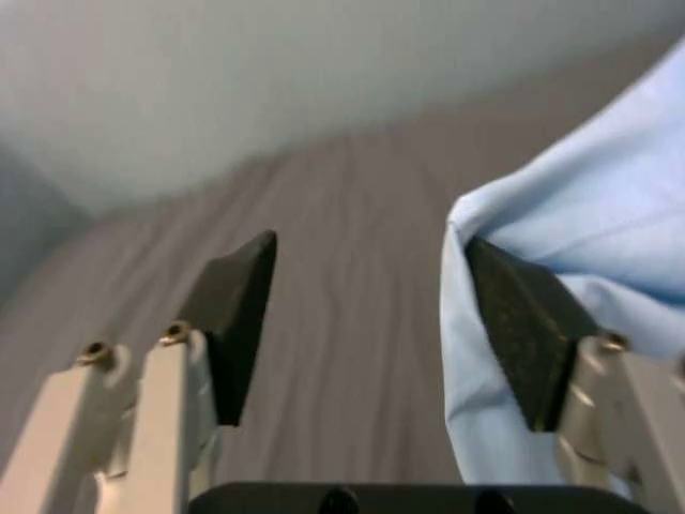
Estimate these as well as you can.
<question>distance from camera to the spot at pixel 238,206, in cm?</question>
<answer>About 52.7 cm.</answer>
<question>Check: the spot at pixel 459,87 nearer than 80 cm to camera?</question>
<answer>yes</answer>
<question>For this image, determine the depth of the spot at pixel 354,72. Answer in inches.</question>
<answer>Depth: 20.5 in.</answer>
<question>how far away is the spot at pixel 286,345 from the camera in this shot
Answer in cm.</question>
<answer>32.2 cm.</answer>
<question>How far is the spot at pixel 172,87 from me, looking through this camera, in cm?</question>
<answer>About 59.5 cm.</answer>
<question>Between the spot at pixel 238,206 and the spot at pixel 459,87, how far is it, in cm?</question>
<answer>Around 35.1 cm, point to point.</answer>
